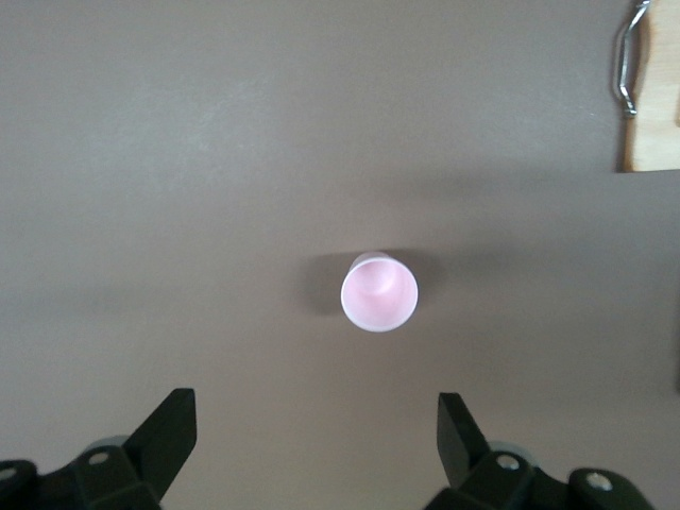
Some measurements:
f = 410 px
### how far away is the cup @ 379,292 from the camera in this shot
around 48.3 centimetres

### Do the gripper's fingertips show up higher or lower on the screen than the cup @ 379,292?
lower

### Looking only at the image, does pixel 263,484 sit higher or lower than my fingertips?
lower

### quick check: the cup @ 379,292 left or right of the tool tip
right

